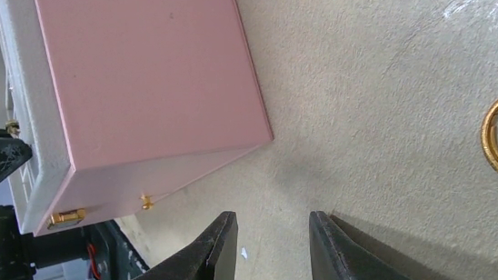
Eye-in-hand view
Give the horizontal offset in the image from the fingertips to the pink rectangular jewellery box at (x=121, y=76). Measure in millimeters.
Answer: 52 mm to the left.
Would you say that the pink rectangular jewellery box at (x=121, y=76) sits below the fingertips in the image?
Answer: No.
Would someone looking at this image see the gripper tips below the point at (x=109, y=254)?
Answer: No.
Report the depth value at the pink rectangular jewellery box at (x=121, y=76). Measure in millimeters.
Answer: 134 mm.
